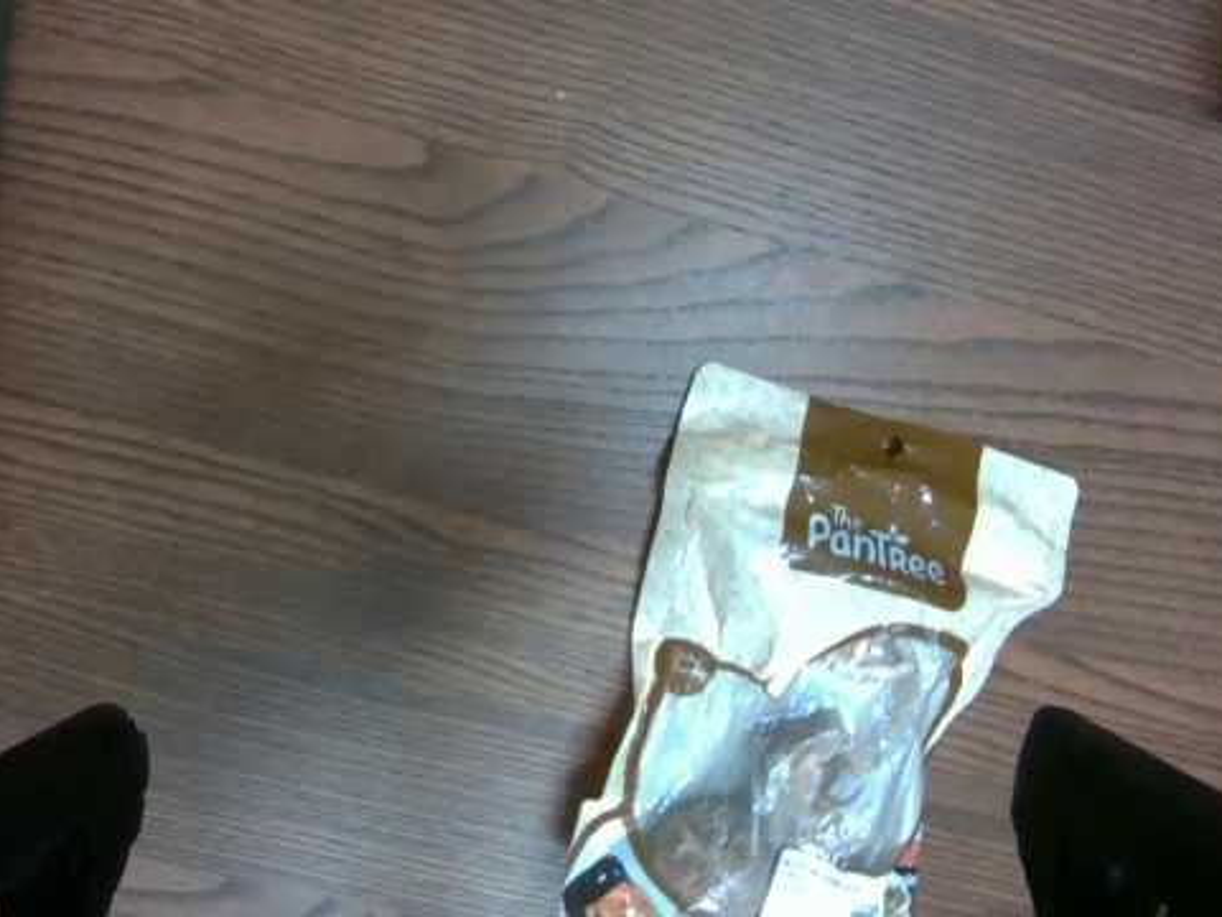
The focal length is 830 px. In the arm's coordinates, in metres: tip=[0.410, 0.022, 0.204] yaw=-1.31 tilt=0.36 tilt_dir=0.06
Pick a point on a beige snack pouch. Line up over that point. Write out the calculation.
Beige snack pouch: at (861, 543)
Spot straight below the gripper: (522, 494)
Offset right in the picture ≈ 0.118 m
Offset up in the picture ≈ -0.014 m
Picture right, in the arm's axes = (cos(yaw), sin(yaw)) = (cos(-1.31), sin(-1.31)) = (0.258, -0.966)
Picture up, in the arm's axes = (-sin(yaw), cos(yaw)) = (0.966, 0.258)
Move = offset right · picture right + offset up · picture up = 0.118 · (0.258, -0.966) + (-0.014) · (0.966, 0.258) = (0.017, -0.118) m
Target = tip + move = (0.410, 0.022) + (0.017, -0.118) = (0.427, -0.096) m
Length of the move = √(0.017² + (-0.118)²) = 0.119 m
Lined up before moving (within 0.02 m)? 0.119 ≥ 0.02, so no
